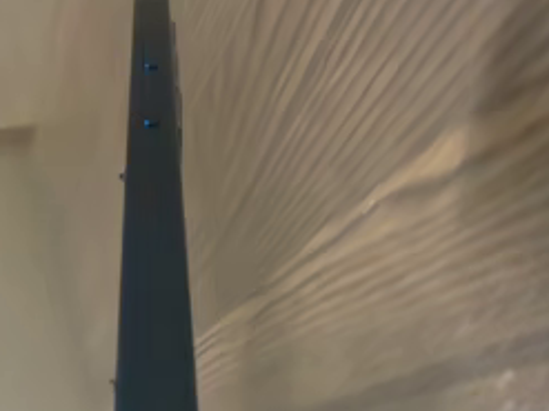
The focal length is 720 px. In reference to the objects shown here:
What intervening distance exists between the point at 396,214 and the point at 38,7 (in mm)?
526

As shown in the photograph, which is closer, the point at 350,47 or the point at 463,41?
the point at 463,41

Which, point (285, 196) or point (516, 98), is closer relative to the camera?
point (516, 98)

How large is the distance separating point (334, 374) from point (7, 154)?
2.406ft

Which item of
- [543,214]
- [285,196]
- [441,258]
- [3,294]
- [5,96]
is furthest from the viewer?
[3,294]

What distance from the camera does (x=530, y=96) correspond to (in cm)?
22.8

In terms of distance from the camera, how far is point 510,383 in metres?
0.25

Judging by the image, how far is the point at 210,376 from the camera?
19.67 inches

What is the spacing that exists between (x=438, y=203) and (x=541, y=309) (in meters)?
0.05

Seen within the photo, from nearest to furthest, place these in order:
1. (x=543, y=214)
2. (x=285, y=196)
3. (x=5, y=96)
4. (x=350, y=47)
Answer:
(x=543, y=214) < (x=350, y=47) < (x=285, y=196) < (x=5, y=96)

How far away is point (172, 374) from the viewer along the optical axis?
76mm

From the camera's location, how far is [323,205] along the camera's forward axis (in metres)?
0.34

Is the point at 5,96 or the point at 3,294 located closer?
the point at 5,96

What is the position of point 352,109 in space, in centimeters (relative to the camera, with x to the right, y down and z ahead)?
(3.1, -3.9, 30.6)

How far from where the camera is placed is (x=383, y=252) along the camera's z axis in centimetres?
30.4

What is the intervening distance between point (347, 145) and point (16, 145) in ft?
2.38

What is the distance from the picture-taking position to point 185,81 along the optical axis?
1.475 ft

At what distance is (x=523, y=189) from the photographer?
0.773ft

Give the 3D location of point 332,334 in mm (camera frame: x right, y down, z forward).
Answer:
(26, 62, 349)

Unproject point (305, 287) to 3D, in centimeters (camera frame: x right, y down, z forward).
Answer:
(1.4, 4.1, 36.3)

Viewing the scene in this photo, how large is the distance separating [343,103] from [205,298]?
21.7cm

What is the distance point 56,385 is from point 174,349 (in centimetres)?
88.9

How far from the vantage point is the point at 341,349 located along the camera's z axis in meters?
0.34
